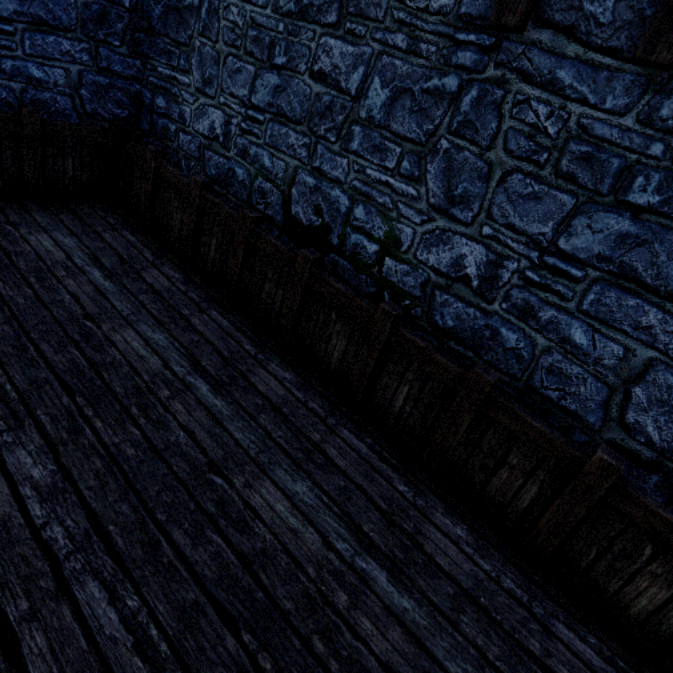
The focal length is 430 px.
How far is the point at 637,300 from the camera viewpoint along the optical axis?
2.64m

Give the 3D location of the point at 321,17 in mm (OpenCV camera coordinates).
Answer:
(-126, -2886, 3729)

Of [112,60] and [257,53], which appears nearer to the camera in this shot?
[257,53]

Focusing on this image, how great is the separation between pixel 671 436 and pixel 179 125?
605 centimetres

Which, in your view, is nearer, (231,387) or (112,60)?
(231,387)

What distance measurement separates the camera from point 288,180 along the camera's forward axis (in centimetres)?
443

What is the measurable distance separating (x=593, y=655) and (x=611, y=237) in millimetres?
2676

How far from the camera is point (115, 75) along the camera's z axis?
5.39m

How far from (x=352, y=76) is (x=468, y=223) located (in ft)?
5.62

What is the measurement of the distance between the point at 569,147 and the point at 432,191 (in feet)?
3.44

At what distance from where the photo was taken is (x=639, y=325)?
2668 millimetres

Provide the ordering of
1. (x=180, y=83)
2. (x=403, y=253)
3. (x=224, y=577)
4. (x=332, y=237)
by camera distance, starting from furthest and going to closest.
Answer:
(x=180, y=83) > (x=332, y=237) > (x=403, y=253) > (x=224, y=577)

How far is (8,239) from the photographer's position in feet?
15.4

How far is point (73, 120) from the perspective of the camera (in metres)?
5.44

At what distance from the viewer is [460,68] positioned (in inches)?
120

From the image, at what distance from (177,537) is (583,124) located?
359 cm

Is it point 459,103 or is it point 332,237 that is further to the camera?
point 332,237

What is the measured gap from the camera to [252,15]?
4260 millimetres

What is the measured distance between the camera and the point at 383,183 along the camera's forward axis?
12.1ft

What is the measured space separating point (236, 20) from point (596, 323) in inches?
181

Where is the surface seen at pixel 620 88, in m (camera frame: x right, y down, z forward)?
(1.75, -1.53, 2.44)

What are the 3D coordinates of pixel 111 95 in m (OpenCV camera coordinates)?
(-2.86, -3.10, 5.50)

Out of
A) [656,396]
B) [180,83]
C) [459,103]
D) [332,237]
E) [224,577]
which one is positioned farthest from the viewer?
[180,83]
